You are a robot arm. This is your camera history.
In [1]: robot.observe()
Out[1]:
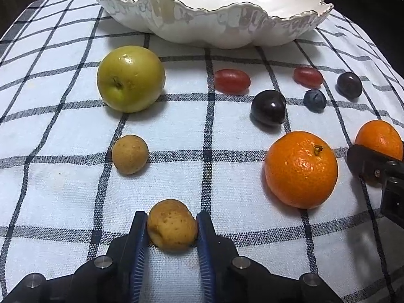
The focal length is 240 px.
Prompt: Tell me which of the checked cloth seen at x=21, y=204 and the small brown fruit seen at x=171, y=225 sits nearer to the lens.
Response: small brown fruit

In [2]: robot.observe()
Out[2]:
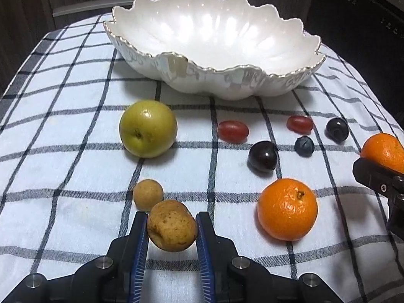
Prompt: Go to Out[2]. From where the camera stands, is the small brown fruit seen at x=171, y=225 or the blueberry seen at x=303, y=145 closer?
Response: small brown fruit

